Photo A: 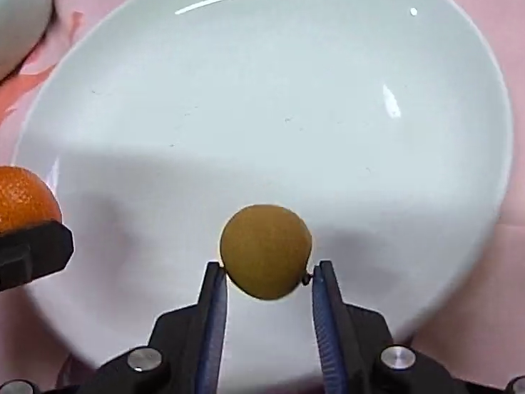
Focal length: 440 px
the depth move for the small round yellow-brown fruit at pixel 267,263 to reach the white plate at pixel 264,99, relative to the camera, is farther
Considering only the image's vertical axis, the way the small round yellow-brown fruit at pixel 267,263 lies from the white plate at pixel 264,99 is down.
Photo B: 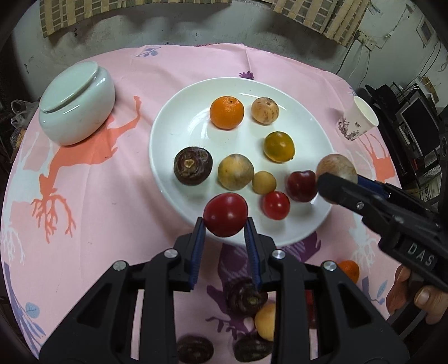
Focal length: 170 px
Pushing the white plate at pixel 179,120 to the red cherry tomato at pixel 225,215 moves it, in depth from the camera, closer
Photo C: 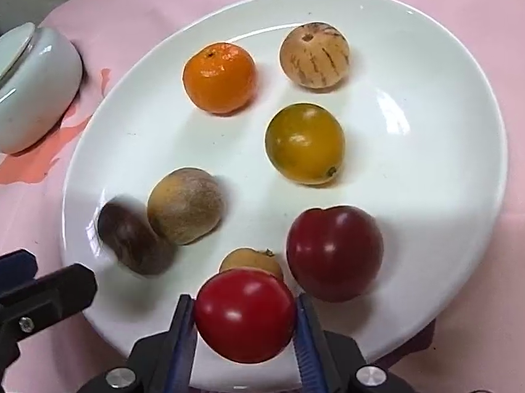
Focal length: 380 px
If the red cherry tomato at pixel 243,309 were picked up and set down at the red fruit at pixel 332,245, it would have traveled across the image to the right.
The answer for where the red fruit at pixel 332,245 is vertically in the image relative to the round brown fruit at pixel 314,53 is down.
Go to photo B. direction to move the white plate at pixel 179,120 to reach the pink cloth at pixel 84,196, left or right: left
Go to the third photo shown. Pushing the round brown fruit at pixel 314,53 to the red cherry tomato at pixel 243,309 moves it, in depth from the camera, closer
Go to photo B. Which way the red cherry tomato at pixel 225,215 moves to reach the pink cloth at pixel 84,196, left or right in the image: left.
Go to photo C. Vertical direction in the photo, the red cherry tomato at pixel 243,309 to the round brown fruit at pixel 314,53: up.
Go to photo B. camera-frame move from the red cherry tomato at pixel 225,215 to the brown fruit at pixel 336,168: 8.7 centimeters to the right, 3.1 centimeters up and 0.6 centimeters forward
